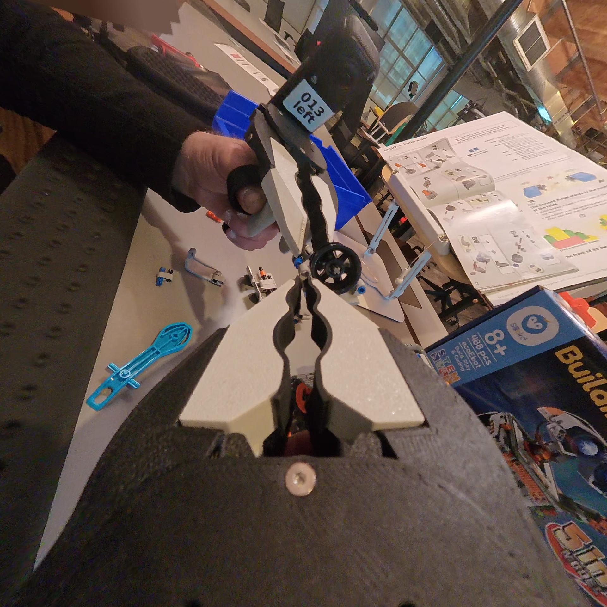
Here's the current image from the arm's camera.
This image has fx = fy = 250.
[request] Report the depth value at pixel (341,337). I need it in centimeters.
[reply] 9.0
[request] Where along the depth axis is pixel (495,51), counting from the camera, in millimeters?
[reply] 4797
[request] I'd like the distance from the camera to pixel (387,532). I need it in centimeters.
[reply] 4.3
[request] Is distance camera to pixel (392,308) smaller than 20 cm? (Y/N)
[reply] N.
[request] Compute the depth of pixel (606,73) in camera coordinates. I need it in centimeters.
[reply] 392.0
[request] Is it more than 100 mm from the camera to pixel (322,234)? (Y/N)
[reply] Y.
